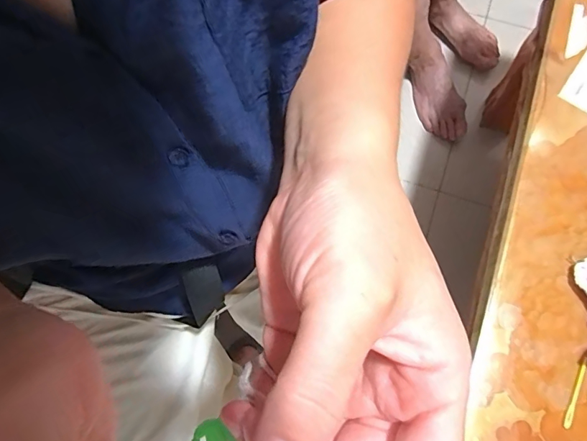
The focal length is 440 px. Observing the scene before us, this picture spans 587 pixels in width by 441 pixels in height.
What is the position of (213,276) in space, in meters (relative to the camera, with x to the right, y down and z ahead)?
(-0.070, 0.049, 0.379)

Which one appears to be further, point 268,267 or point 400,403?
point 268,267

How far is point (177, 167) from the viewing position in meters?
0.267

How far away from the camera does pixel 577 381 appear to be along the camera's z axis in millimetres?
406

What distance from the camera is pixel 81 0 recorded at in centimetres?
18.4

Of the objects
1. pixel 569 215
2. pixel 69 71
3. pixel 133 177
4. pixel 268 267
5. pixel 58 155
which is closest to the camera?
pixel 268 267

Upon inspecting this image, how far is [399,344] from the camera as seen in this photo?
0.442ft

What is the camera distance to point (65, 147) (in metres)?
0.217

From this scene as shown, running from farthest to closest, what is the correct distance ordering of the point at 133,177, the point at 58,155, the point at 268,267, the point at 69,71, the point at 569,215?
1. the point at 569,215
2. the point at 133,177
3. the point at 58,155
4. the point at 69,71
5. the point at 268,267

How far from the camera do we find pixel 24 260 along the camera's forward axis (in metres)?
0.249

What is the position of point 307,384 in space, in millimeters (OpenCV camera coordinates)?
(3, 43, 113)

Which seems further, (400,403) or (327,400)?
(400,403)

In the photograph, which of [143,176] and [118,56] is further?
[143,176]

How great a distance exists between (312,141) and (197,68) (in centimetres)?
6.7

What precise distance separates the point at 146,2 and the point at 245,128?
0.079m

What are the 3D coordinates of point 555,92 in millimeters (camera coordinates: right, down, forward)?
(302, -147, 502)

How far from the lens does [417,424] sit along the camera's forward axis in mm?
135

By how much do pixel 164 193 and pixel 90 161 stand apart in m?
0.052

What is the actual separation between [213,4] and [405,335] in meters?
0.158

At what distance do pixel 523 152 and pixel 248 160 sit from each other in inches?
14.18

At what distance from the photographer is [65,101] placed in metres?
0.204

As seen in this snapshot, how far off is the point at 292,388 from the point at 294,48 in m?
0.173

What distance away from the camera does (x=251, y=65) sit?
0.237 metres
